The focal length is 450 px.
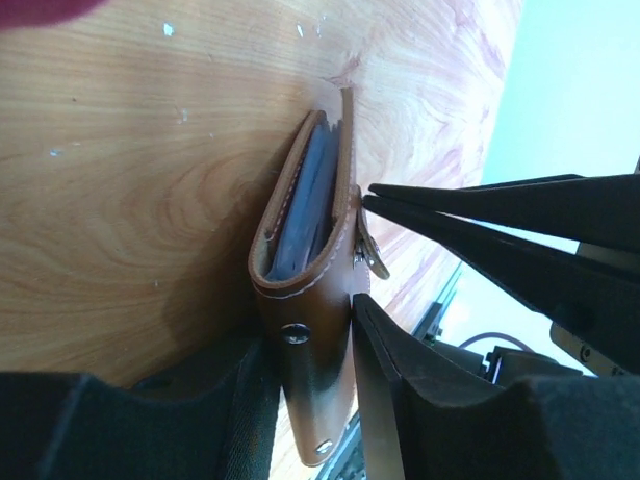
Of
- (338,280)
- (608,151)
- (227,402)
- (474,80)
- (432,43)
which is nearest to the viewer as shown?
(227,402)

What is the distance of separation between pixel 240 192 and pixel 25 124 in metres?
0.056

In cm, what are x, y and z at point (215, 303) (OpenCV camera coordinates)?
(-2.7, 1.7, 11.8)

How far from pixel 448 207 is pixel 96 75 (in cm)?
9.8

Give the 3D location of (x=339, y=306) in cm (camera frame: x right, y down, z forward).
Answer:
(0.5, 1.7, 11.3)

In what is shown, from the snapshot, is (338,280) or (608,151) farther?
(608,151)

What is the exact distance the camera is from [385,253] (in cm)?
26.0

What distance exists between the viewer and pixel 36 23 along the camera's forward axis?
0.061m

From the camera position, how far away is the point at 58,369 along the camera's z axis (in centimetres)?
7.8

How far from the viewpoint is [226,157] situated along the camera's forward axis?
10.6 centimetres

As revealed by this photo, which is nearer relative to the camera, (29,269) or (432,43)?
(29,269)

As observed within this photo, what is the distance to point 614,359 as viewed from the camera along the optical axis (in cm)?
9.9

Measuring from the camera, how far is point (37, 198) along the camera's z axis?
0.067 metres

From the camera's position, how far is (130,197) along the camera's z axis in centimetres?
8.3

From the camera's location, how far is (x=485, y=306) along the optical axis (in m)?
0.727

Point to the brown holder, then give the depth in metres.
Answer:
(312, 229), 0.114 metres

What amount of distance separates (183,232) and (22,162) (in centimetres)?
3.9
